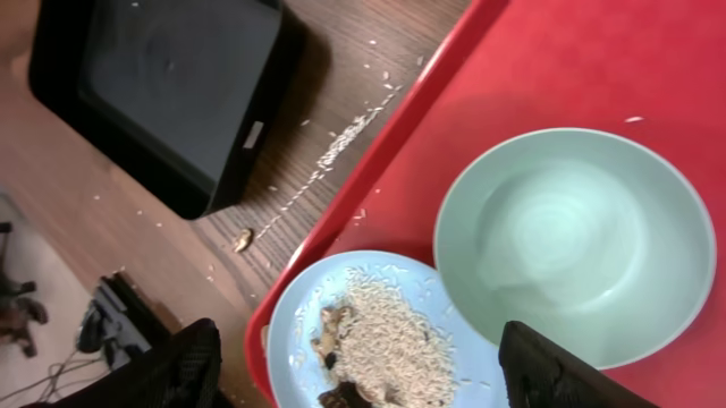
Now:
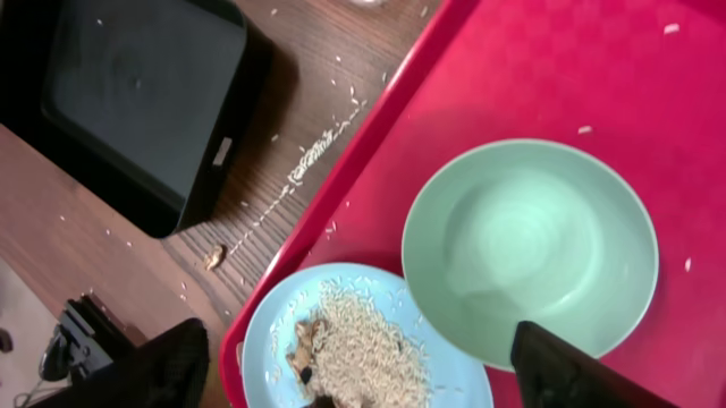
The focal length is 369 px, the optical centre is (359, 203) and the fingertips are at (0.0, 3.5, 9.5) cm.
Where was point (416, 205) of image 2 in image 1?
[451, 194]
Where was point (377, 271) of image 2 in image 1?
[405, 260]
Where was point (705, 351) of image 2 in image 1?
out of view
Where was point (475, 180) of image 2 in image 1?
[513, 170]
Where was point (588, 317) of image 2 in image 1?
[628, 317]
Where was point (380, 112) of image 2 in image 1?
[414, 98]
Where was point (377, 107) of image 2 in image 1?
[411, 93]
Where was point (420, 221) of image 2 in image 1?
[453, 211]
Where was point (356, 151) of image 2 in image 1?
[388, 138]
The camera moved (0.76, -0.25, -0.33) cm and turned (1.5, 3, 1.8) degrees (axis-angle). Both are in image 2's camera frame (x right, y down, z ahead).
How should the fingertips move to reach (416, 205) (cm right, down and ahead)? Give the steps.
Same point in image 1: (451, 194)
Lens distortion: small
With the camera's turn undone = (451, 194) rotated by (-1.5, -3, -1.8) degrees = (431, 201)
Disparity in x = 431 − 416 = 15 px
Pixels from centre = 431 − 359 = 72 px
Depth = (focal length × move right − pixels from centre × move ahead) / disparity = (369 × 0.76 − 72 × (-0.33)) / 15 = (280.44 − (-23.76)) / 15 = 304.2 / 15 = 20.3 cm
Right of the camera = (x − centre x) × depth / focal length = (416 − 359) × 20.3 / 369 = 3.1 cm
Down from the camera = (y − centre y) × depth / focal length = (205 − 203) × 20.3 / 369 = 0.1 cm
From the fingertips = (right, down, depth) − fingertips = (3.1, 0.1, 20.3) − (0.0, 3.5, 9.5) = (3.1, -3.4, 10.8) cm
Would closing now pinch that exact spot? no
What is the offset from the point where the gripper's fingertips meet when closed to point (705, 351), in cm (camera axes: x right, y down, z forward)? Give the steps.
Same point in image 1: out of view, so can't triangulate
Depth by eye ≈ 19.9 cm
Right of the camera ≈ 18.8 cm
Down from the camera ≈ 8.1 cm
From the fingertips = (right, down, depth) − fingertips = (18.8, 8.1, 19.9) − (0.0, 3.5, 9.5) = (18.8, 4.6, 10.4) cm
Would closing now pinch that exact spot? no
